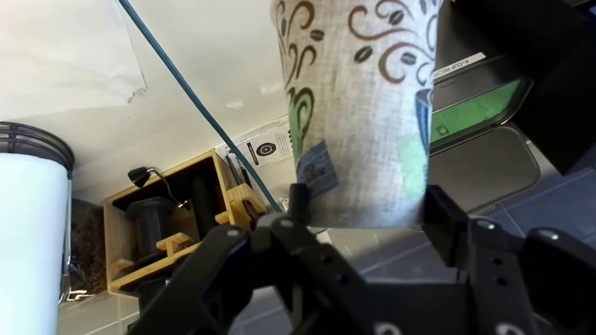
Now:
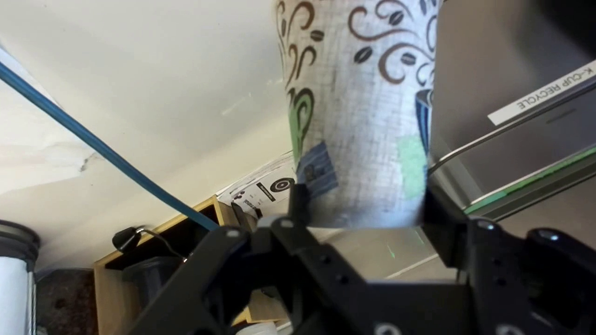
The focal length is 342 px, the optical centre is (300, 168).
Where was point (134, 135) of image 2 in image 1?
[171, 80]
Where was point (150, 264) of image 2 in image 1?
[151, 202]
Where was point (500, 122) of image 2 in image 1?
hidden
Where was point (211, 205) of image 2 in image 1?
[210, 157]
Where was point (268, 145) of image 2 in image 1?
[260, 110]
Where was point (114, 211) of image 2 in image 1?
[136, 147]
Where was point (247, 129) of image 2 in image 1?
[248, 92]
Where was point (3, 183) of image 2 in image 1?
[71, 101]
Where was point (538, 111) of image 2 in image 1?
[436, 82]
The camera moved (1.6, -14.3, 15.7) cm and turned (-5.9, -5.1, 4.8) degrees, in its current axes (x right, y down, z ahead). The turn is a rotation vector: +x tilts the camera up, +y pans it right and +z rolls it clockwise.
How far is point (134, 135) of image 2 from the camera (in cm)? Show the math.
Same point in image 1: (171, 80)
Lens distortion: small
Without the rotation = (171, 80) rotated by (5.9, 5.1, -4.8) degrees = (193, 55)
Disparity in y = 55 - 135 = -80 px
Pixels from centre = 55 - 168 = -113 px
Depth = (focal length * move down - pixels from centre * move ahead) / disparity = (342 * (-14.3) - (-113) * 15.7) / (-80) = (-4890.6 - (-1774.1)) / (-80) = -3116.5 / (-80) = 39.0 cm
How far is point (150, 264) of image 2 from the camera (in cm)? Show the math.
Same point in image 1: (151, 202)
Lens distortion: small
Without the rotation = (151, 202) rotated by (5.9, 5.1, -4.8) degrees = (189, 177)
Disparity in y = 177 - 264 = -87 px
Pixels from centre = 177 - 168 = 9 px
Depth = (focal length * move down - pixels from centre * move ahead) / disparity = (342 * (-14.3) - 9 * 15.7) / (-87) = (-4890.6 - 141.3) / (-87) = -5031.9 / (-87) = 57.8 cm
